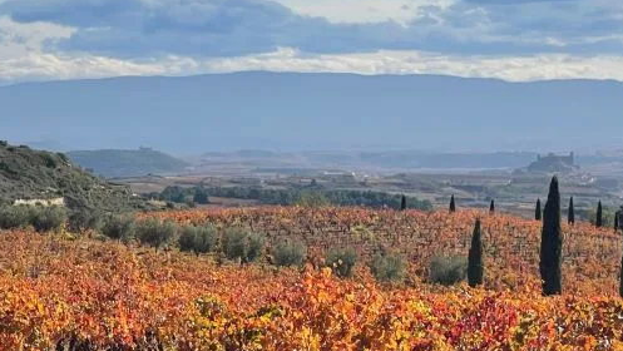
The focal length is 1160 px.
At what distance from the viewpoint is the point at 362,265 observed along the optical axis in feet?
184

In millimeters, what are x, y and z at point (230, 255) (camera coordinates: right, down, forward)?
(-3875, 3806, 56062)

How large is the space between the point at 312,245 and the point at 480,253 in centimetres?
1390

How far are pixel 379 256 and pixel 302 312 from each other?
40.9 m

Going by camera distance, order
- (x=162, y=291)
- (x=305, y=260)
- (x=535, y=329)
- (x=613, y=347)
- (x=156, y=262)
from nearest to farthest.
(x=613, y=347) → (x=535, y=329) → (x=162, y=291) → (x=156, y=262) → (x=305, y=260)

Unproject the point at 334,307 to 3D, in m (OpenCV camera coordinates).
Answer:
(0.32, 1.82, 16.08)

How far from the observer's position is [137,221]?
6093cm

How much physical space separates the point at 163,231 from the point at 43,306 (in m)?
35.4

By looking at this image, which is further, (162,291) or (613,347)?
(162,291)

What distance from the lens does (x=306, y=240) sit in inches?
2623

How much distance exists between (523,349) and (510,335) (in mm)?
1162

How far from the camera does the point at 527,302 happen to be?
85.7ft

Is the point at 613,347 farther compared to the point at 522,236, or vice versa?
the point at 522,236

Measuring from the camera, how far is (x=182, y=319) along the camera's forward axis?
20.6m

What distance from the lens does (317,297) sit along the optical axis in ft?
53.2

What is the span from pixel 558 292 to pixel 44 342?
104 feet

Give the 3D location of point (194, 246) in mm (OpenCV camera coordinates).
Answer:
(-5655, 3448, 57202)

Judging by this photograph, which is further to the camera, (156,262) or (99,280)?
(156,262)

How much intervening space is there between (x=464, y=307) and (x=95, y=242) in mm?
37148

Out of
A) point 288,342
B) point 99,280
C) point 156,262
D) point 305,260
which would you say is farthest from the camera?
point 305,260

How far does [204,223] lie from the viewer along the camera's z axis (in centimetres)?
6459

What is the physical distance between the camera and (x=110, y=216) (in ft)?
202

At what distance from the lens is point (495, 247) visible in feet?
216
